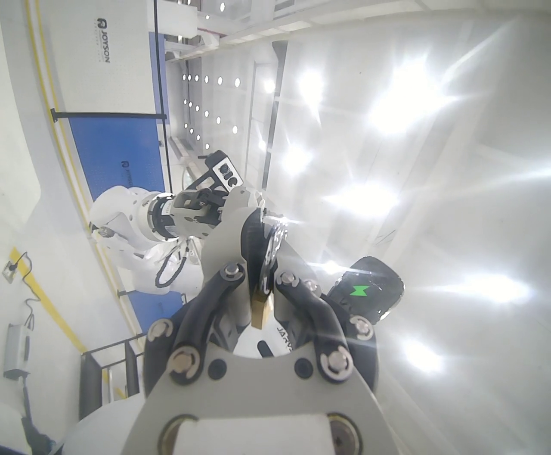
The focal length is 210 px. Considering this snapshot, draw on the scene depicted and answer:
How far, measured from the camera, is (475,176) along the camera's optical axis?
2.244 m

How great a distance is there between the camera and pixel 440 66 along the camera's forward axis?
252.0cm

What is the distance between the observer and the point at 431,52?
8.428ft

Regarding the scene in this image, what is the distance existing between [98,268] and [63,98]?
7.270 feet

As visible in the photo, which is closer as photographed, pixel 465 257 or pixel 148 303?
pixel 465 257

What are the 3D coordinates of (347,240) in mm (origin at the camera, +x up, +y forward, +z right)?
(-261, 4052, 1574)

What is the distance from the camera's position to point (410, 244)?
2.983m

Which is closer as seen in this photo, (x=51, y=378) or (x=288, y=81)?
(x=51, y=378)

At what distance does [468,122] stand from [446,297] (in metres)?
2.190

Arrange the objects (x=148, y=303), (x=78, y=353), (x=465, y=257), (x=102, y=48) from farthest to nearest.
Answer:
(x=148, y=303) → (x=465, y=257) → (x=102, y=48) → (x=78, y=353)

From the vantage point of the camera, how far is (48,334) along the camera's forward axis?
1.376 m

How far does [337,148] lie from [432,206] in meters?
1.939

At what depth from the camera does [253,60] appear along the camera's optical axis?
196.68 inches

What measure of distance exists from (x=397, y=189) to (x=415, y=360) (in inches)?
101.17

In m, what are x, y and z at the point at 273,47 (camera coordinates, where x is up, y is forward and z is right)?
(4.121, 4.549, 0.140)

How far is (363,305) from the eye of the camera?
0.618 metres

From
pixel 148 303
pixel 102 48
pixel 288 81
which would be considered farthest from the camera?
pixel 288 81

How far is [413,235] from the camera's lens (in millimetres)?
2932

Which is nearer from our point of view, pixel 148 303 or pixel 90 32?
pixel 90 32

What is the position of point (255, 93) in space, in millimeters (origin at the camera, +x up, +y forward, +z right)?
(3464, 5240, -297)

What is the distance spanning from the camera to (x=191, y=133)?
6.567 metres

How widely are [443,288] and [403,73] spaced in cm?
309.2

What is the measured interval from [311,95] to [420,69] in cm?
192.6
